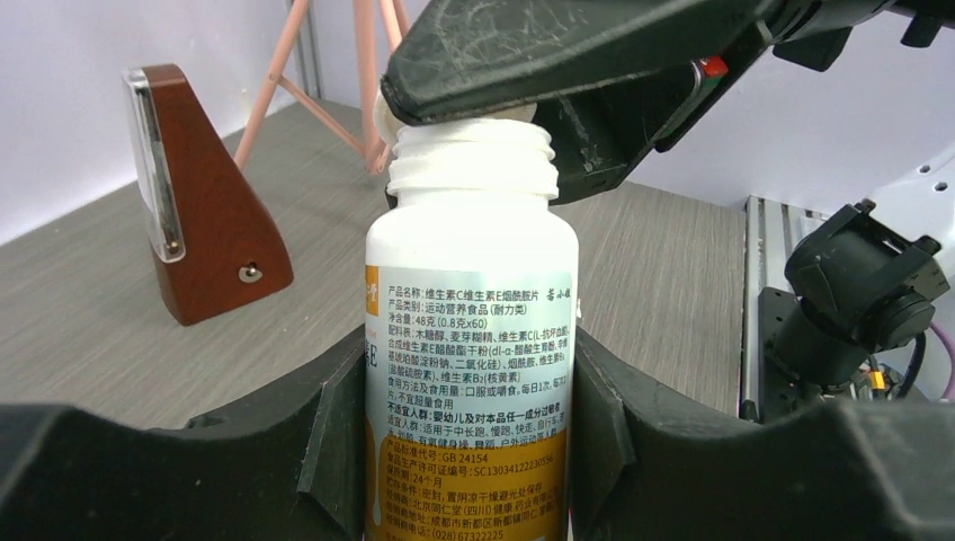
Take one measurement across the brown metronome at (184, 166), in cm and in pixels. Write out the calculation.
Real size ≈ 20.4 cm
Edge pixels: (147, 66), (237, 307)
Size in the image = √((237 − 147)² + (307 − 66)²) = 257 px
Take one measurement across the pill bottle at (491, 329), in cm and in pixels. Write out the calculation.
Real size ≈ 4.6 cm
Edge pixels: (365, 329), (574, 329)
Size in the image = 574 − 365 = 209 px
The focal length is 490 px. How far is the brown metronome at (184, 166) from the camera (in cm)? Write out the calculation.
Distance from the camera = focal length × real size ÷ size in the image = 490 × 20.4 ÷ 257 = 38.9 cm
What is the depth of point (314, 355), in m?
0.412
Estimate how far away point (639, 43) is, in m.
0.096
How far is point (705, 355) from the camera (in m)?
0.442
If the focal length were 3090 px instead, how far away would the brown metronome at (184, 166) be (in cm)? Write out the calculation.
Distance from the camera = focal length × real size ÷ size in the image = 3090 × 20.4 ÷ 257 = 245.3 cm
